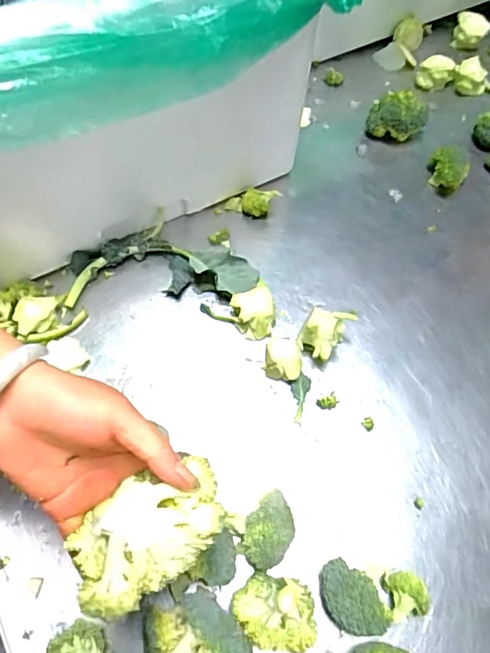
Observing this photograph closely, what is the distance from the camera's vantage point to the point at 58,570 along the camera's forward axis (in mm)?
427

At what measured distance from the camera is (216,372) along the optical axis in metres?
0.505

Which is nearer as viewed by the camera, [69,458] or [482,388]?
[69,458]

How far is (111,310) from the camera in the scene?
52.5 cm

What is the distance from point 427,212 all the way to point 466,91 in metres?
0.222

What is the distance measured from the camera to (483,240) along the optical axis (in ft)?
1.910

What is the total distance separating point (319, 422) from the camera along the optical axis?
1.562 ft

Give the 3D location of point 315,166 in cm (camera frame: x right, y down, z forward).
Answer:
(9.2, -20.8, 63.3)

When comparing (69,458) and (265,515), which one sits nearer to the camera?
(69,458)

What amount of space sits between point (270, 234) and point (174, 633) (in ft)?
1.355

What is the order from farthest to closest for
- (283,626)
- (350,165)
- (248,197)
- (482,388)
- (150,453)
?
(350,165) > (248,197) > (482,388) > (283,626) > (150,453)

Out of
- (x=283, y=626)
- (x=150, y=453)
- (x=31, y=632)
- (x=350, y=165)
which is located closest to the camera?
(x=150, y=453)

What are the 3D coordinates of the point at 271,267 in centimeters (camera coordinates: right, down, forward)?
(3.0, -6.8, 55.8)

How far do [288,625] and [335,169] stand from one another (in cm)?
51.1

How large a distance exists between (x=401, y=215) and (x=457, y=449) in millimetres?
288

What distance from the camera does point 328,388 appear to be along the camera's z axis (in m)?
0.491

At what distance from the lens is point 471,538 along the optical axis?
0.430 metres

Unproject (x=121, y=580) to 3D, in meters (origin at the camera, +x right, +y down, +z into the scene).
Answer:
(-0.070, 0.145, 0.277)

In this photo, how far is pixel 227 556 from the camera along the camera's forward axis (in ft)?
1.253

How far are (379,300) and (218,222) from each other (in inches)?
8.41

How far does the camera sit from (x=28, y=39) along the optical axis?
33.3cm

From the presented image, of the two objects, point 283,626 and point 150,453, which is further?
point 283,626

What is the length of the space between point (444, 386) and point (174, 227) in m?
0.357
